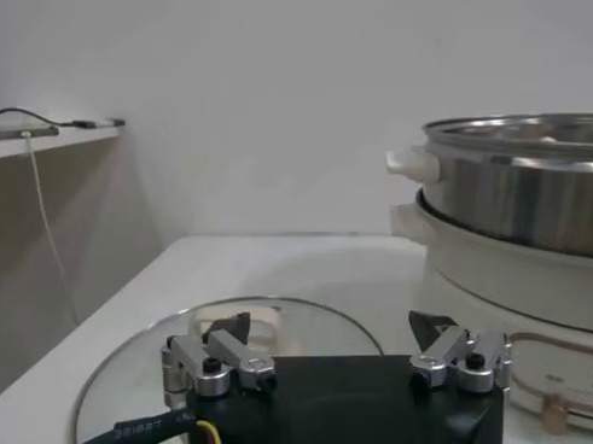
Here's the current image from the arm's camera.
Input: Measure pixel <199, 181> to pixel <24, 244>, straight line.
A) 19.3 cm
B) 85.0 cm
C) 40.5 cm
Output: C
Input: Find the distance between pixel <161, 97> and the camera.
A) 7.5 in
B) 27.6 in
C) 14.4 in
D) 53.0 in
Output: B
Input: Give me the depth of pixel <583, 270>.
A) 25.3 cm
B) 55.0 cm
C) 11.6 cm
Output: A
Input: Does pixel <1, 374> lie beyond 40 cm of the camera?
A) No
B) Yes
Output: B
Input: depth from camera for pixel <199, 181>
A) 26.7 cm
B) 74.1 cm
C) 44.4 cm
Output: B
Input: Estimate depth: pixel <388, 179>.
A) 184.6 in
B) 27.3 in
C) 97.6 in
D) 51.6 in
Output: B
